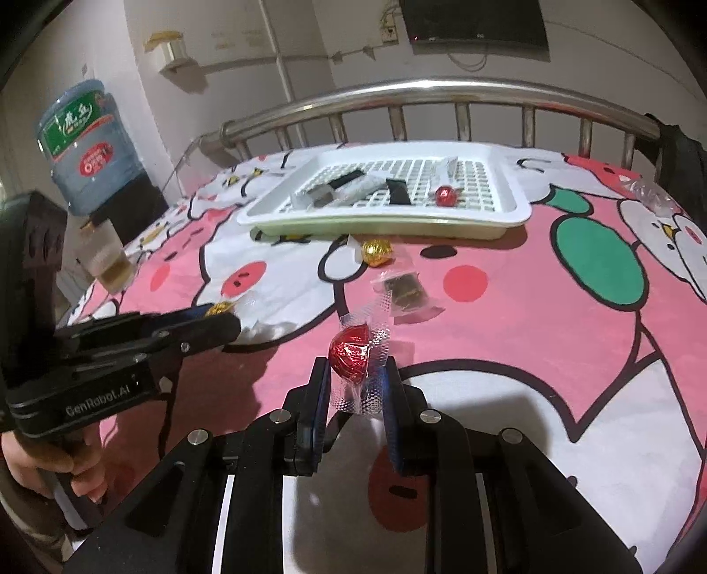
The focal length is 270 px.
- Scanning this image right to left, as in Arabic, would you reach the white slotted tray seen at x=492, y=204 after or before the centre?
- Before.
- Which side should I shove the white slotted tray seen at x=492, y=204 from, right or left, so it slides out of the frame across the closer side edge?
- Left.
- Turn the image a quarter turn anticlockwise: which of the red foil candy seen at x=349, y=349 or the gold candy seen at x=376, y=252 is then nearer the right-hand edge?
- The red foil candy.
